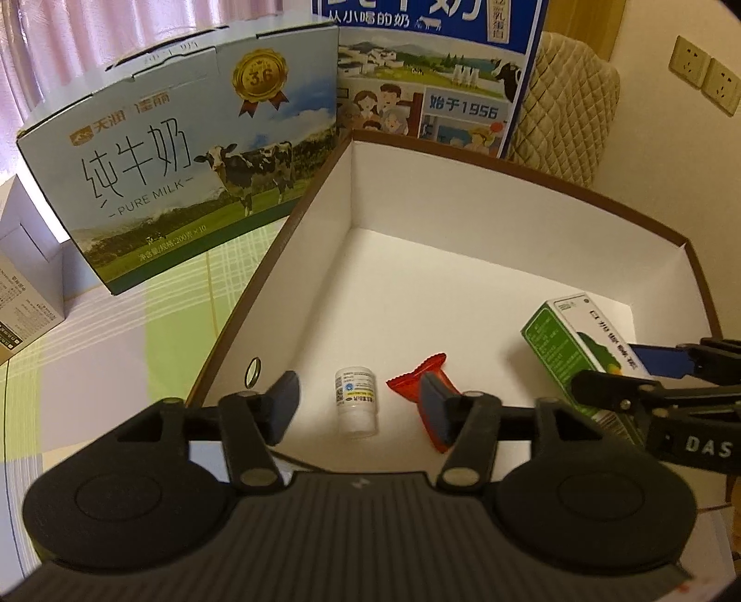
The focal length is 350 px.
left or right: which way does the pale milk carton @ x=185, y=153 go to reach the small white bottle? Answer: right
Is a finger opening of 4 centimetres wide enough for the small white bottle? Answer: yes
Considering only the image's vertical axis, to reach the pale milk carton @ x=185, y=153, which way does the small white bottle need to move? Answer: up
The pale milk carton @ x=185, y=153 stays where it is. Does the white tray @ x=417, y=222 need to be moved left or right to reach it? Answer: left
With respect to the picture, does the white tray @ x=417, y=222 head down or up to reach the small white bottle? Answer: down
